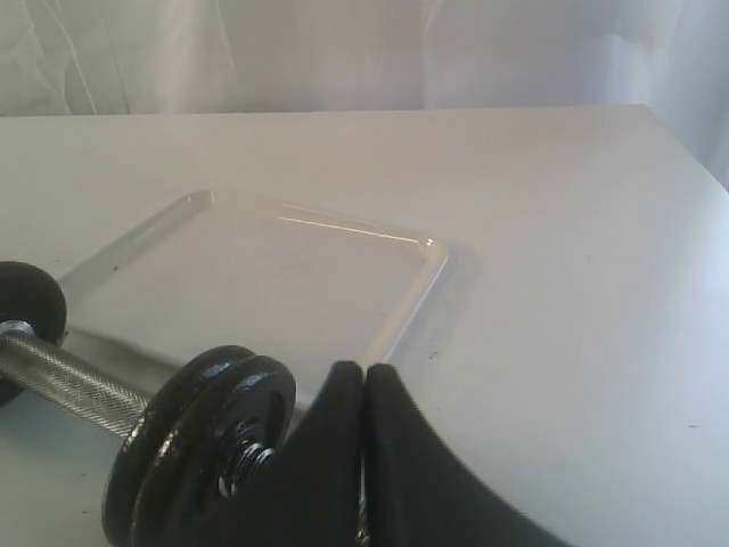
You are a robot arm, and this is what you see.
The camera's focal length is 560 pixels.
> Verify: point (418, 111) has smaller depth from the camera than point (627, 178). Reply YES or NO.
NO.
> Looking at this photo, what's the depth of point (449, 19)?
25.3 inches.
> Give a pixel on the tray, and its distance along the optical axis in inches.
(261, 285), 15.8 inches
